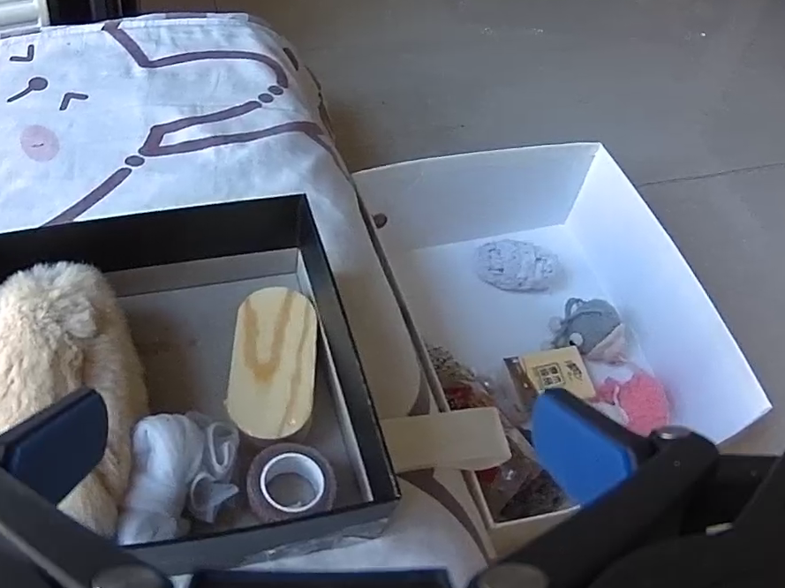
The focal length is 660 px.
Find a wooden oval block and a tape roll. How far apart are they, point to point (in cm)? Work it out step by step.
Wooden oval block: pixel (272, 362), depth: about 33.7 cm
Tape roll: pixel (290, 481), depth: about 29.8 cm
Gap across the image: about 5.2 cm
Depth gap = 33.7 - 29.8 = 3.9 cm
Distance = sqrt(gap across the image^2 + depth gap^2) = sqrt(5.2^2 + 3.9^2) = 6.5 cm
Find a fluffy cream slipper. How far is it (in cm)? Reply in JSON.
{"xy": [51, 344], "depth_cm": 28.0}
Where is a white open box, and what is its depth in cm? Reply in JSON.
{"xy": [620, 203], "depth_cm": 57.8}
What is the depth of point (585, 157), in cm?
61.2
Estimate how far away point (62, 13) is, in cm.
56.8
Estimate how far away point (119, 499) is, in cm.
26.6
